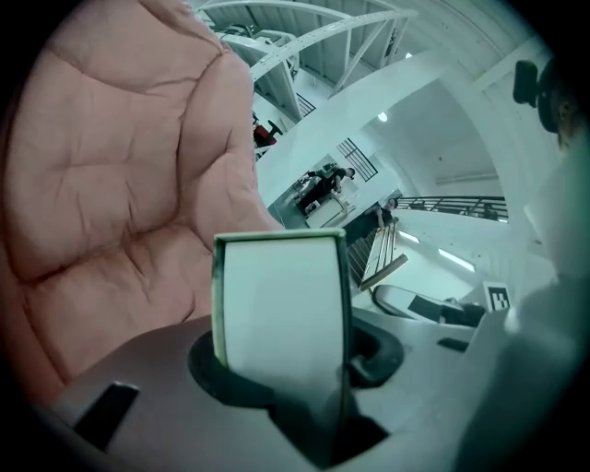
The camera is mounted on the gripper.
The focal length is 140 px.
**what is distance of the spot at pixel (424, 258) to the camera
1) 1.738 meters 2) 6.873 meters 3) 3.457 meters 4) 0.874 meters**
3

**Identify the one closer to the camera: the spot at pixel (419, 202) or the spot at pixel (321, 149).
1) the spot at pixel (419, 202) 2) the spot at pixel (321, 149)**
2

**Checking: how far is the spot at pixel (173, 227) from my camera right now?
1) 0.810 meters 2) 0.270 meters 3) 0.390 meters 4) 0.562 meters**
2

